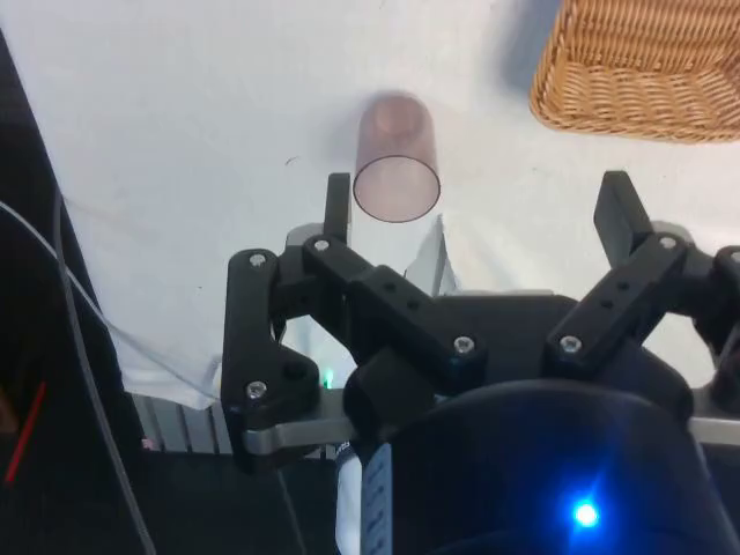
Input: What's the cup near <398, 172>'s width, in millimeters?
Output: Something like 62 mm.
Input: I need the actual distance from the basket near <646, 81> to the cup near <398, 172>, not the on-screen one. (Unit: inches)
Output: ~8.4 in
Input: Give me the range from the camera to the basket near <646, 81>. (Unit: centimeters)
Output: It's roughly 56.0 cm from the lens.
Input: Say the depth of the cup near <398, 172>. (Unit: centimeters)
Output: 53.7 cm or so.
